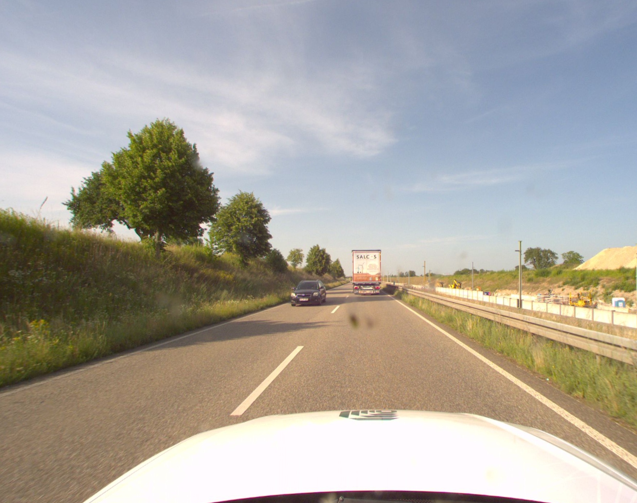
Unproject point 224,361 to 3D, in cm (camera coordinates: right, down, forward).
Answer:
(-178, 211, 695)

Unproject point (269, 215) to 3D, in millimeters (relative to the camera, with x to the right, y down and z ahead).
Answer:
(-4721, -3584, 37202)

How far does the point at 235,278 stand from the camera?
28.5 m

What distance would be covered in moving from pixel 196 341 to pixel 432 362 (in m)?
6.29

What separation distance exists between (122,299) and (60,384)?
9.67 meters

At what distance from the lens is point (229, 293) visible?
23926 millimetres

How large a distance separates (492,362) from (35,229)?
58.0ft

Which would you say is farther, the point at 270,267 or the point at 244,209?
the point at 270,267

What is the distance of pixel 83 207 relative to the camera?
135ft

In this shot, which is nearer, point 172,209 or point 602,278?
point 172,209

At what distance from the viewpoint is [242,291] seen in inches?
1046

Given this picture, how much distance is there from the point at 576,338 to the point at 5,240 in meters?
17.1

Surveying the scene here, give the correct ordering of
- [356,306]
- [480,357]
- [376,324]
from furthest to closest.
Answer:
[356,306], [376,324], [480,357]

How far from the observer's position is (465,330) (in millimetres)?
8911

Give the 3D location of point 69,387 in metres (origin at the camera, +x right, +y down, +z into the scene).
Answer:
(-3.74, 2.06, 5.78)

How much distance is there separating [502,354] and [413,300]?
12.5 meters

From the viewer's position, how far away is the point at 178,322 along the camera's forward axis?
11.3 m

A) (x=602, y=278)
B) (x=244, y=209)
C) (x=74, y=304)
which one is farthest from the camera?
(x=602, y=278)

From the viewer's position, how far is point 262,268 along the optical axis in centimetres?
4287

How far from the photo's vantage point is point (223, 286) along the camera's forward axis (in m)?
24.9

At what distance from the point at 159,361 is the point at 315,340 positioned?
338 centimetres

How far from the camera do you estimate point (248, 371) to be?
5.98 m

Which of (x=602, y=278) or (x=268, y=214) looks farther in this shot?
(x=602, y=278)
